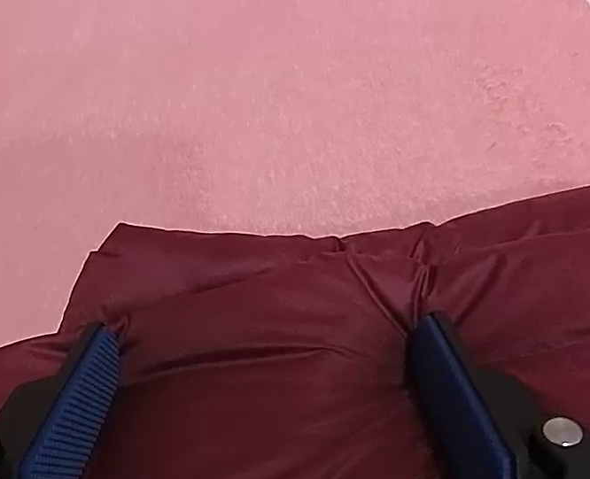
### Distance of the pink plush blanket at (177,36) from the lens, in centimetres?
23.5 centimeters

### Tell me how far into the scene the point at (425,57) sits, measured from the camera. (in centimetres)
21.4 centimeters

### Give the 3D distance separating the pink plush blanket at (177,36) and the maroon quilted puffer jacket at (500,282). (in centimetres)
18.0 centimeters

